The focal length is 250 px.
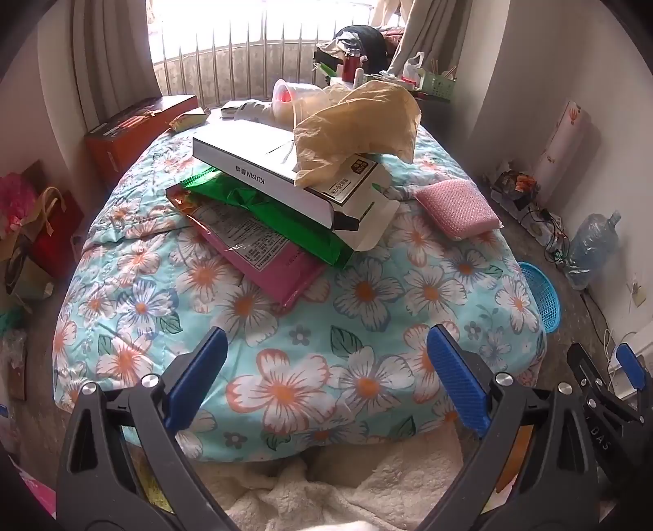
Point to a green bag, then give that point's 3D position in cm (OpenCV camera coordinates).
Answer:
(286,217), at (-3.9, -3.9, 22.9)

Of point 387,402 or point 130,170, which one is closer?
point 387,402

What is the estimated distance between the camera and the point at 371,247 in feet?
0.668

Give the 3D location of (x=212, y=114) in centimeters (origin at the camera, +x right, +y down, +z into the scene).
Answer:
(-26.2, -32.5, 45.1)

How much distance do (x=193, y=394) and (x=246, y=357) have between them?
110 millimetres

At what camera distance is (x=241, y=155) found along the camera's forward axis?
0.695 ft

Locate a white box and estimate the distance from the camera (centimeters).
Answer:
[265, 172], 20.4 centimeters

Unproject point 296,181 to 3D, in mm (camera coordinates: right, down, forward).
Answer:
(-25, -61, 189)

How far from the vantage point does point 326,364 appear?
0.179m

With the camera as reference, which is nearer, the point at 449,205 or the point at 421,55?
the point at 449,205

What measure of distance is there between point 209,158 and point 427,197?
0.252 metres

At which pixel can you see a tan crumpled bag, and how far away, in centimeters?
[359, 127], 21.3 centimeters

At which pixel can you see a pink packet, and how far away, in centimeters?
(265,262), 21.6 centimeters

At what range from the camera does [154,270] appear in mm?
215

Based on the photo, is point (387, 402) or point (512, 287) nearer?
point (387, 402)

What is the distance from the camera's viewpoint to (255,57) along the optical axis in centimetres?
160.1

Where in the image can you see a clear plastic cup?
(294, 100)

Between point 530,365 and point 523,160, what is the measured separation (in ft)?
5.662

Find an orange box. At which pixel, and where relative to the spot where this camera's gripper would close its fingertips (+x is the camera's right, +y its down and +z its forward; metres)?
(135, 131), offset (-0.722, -0.514, 0.504)

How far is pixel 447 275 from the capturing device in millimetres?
241

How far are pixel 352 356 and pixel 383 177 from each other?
16.5 centimetres

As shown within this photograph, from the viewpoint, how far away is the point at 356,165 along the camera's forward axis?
226mm

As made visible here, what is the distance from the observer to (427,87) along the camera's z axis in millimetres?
1006
